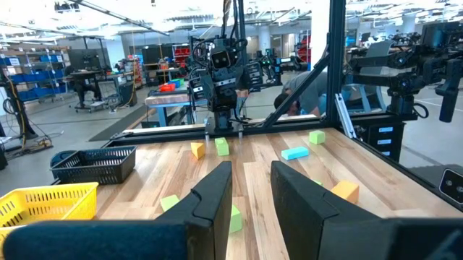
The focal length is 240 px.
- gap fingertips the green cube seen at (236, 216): 26 cm
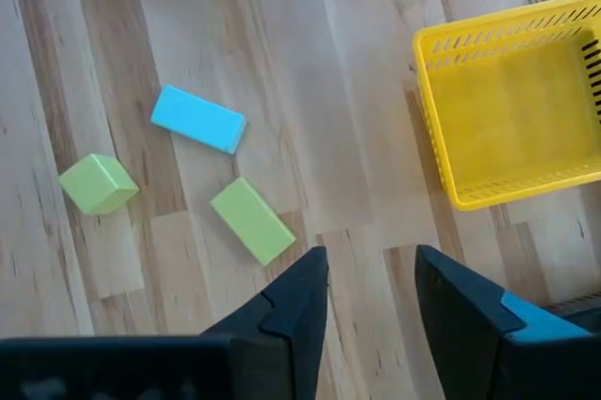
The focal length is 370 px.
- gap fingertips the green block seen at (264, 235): 16 cm
